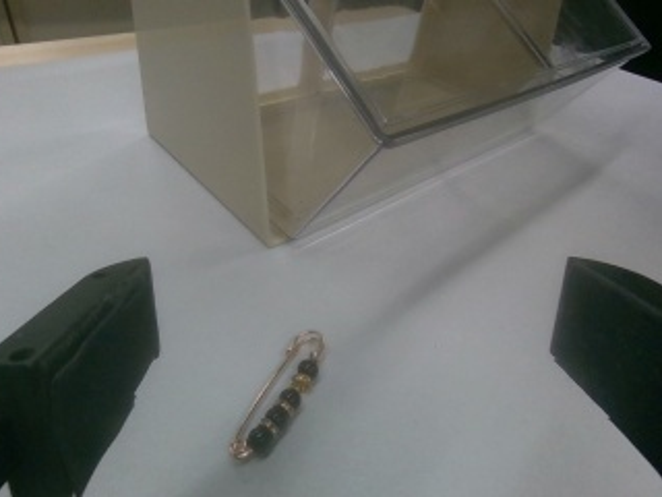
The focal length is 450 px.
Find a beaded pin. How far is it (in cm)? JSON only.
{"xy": [249, 446], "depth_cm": 14.5}
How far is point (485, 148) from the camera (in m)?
0.308
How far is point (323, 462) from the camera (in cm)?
14.6
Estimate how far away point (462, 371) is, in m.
0.179
